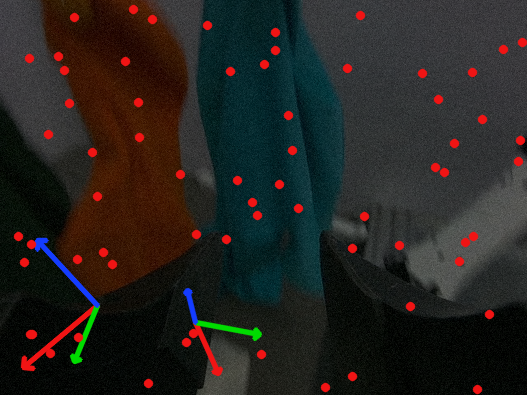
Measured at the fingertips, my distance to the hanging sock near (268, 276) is 0.331 m.
